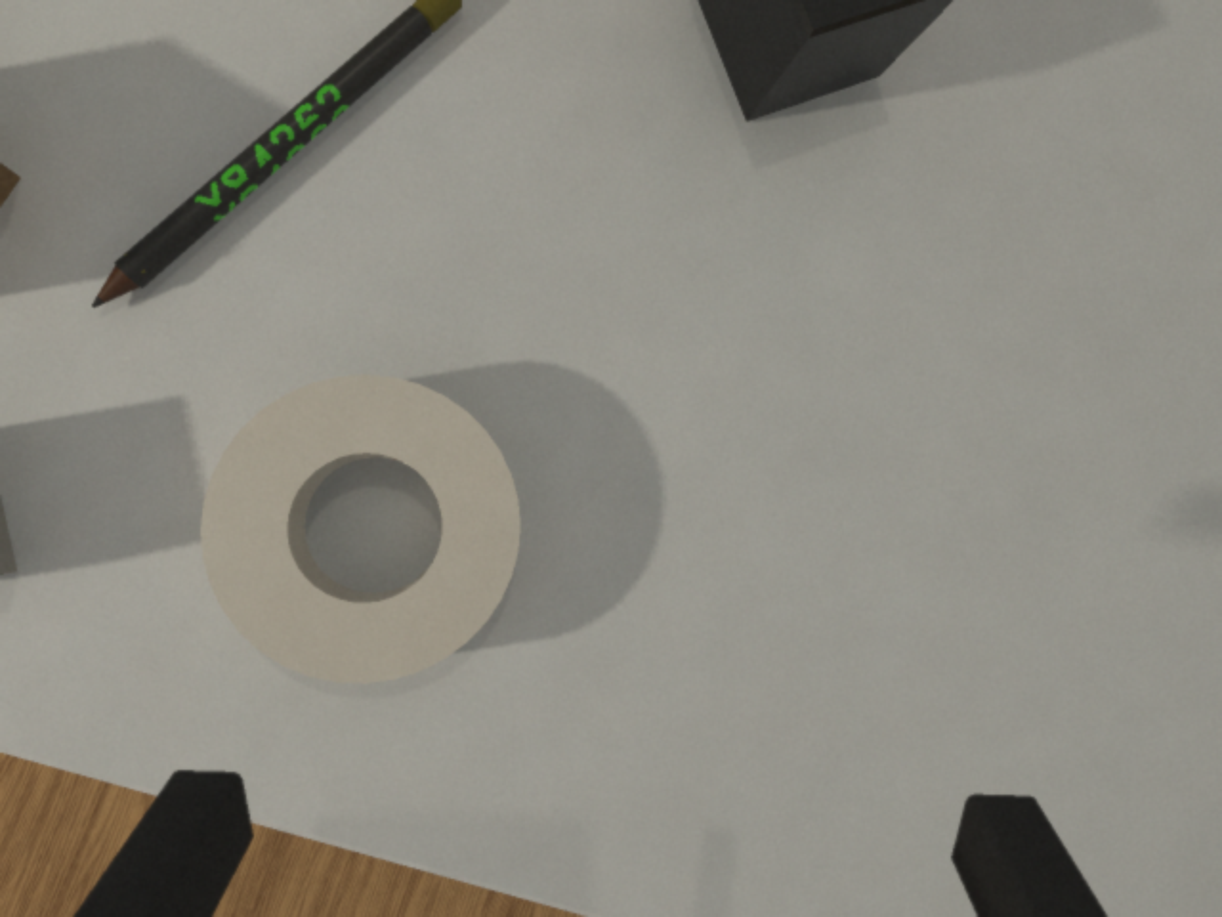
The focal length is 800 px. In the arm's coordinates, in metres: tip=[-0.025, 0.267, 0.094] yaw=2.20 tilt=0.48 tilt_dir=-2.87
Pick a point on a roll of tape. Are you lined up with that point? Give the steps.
Roll of tape: at (283, 566)
Going straight down, the gripper lands at: (527, 643)
Gap right in the image ≈ -0.054 m
Gap up in the image ≈ 0.019 m
Image right, in the arm's axes = (cos(yaw), sin(yaw)) = (cos(2.20), sin(2.20)) = (-0.589, 0.808)
Image up, in the arm's axes = (-sin(yaw), cos(yaw)) = (-0.808, -0.589)
Move = gap right × image right + gap up × image up = -0.054 × (-0.589, 0.808) + 0.019 × (-0.808, -0.589) = (0.016, -0.055) m
Goal = tip + move = (-0.025, 0.267) + (0.016, -0.055) = (-0.009, 0.212) m
Distance to move = √(0.016² + (-0.055)²) = 0.057 m
Lined up (within 0.02 m)? 0.057 ≥ 0.02, so no
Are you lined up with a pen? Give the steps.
Pen: at (273, 148)
Going straight down, the gripper lands at: (527, 643)
Gap right in the image ≈ -0.063 m
Gap up in the image ≈ 0.114 m
Image right, in the arm's axes = (cos(yaw), sin(yaw)) = (cos(2.20), sin(2.20)) = (-0.589, 0.808)
Image up, in the arm's axes = (-sin(yaw), cos(yaw)) = (-0.808, -0.589)
Move = gap right × image right + gap up × image up = -0.063 × (-0.589, 0.808) + 0.114 × (-0.808, -0.589) = (-0.055, -0.118) m
Goal = tip + move = (-0.025, 0.267) + (-0.055, -0.118) = (-0.080, 0.149) m
Distance to move = √((-0.055)² + (-0.118)²) = 0.130 m
Lined up (within 0.02 m)? 0.130 ≥ 0.02, so no
